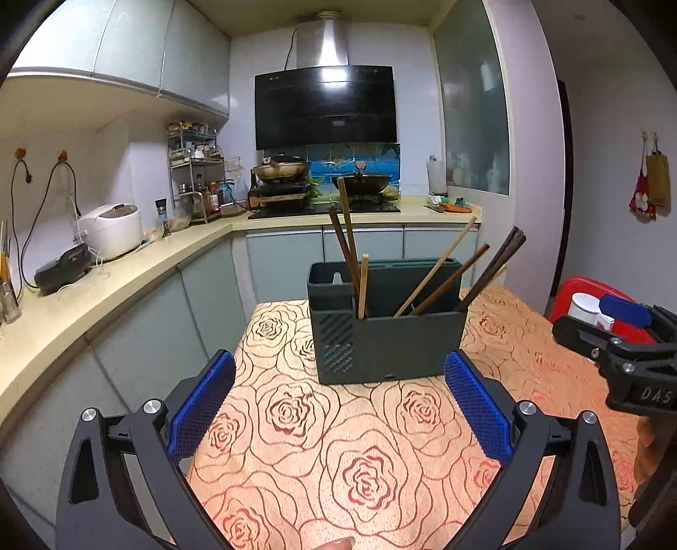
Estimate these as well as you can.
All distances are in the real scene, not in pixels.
A straight line from the point at <317, 163> to the point at <410, 370> would be 59 in long.
Of the two, the point at <320, 466> and the point at <204, 273>, the farther is the point at <204, 273>.
The range from the camera to the point at <410, 370> is 14 in.
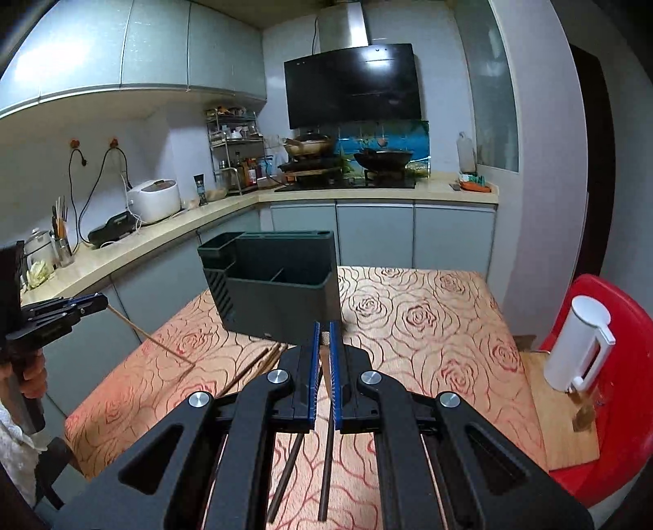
A straight line from the point at <336, 305> to the point at <261, 266> would be 5 in long.
Of the two, the point at <318, 99> and the point at <217, 390>, the farther is the point at <318, 99>.
The range from the camera to the point at <261, 266> is 15 in.
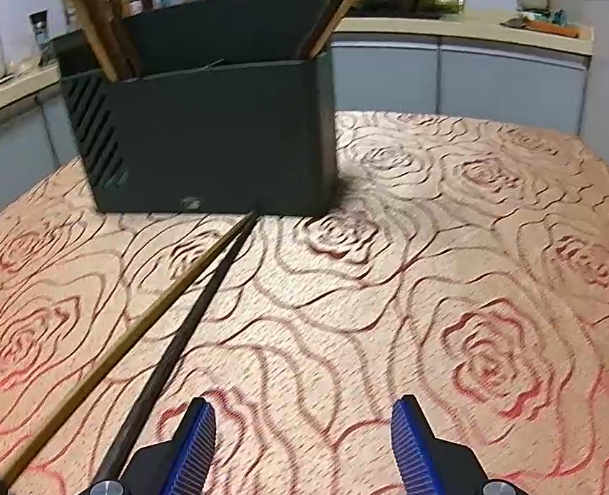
A straight line from the point at <105, 268> to the point at <42, 152> would be 29 in long.
Of the two, the point at <181, 437> and the point at <138, 231>, the farther is the point at <138, 231>.
The range from the camera to the point at <267, 169> is 12 in.
